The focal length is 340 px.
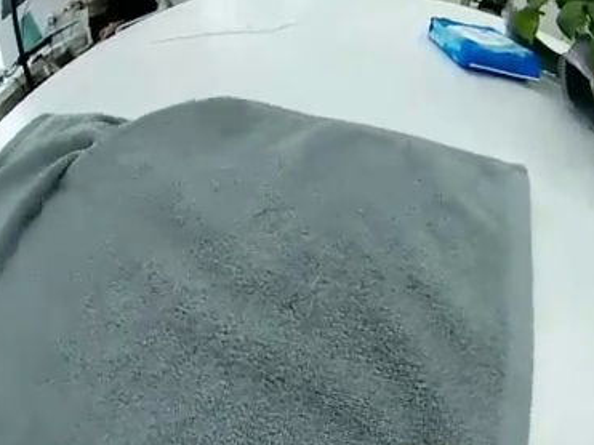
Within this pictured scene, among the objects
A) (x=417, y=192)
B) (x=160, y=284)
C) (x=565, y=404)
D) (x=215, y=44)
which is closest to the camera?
(x=565, y=404)

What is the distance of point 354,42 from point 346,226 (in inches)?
13.63

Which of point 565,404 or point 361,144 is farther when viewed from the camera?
point 361,144

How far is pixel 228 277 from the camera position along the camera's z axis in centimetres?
15.4

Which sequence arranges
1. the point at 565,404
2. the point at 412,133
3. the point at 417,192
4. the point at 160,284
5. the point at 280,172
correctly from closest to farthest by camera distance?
the point at 565,404 → the point at 160,284 → the point at 417,192 → the point at 280,172 → the point at 412,133

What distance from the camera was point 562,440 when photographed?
0.085 meters

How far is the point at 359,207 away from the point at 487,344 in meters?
0.094

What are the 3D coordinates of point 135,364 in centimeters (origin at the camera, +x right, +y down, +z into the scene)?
(-7.5, 5.5, 12.8)

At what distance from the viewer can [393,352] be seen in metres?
0.119

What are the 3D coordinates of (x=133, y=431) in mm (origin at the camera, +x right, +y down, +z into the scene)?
(-72, 75, 106)

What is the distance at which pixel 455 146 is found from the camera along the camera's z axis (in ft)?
0.737

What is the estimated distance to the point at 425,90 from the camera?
0.292 m

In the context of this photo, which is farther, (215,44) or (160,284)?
(215,44)

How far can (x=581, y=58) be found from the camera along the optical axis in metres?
0.233

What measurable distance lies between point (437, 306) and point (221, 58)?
40.4 centimetres

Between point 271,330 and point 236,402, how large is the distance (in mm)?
33

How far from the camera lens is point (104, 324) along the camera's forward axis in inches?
5.69

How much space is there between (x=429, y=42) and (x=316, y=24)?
0.181 metres

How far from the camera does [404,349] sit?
119 millimetres

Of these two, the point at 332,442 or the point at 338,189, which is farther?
the point at 338,189

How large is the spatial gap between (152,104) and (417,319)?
1.091ft

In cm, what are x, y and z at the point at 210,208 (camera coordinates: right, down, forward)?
(-4.9, -0.9, 18.6)

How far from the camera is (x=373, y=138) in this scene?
0.220 meters
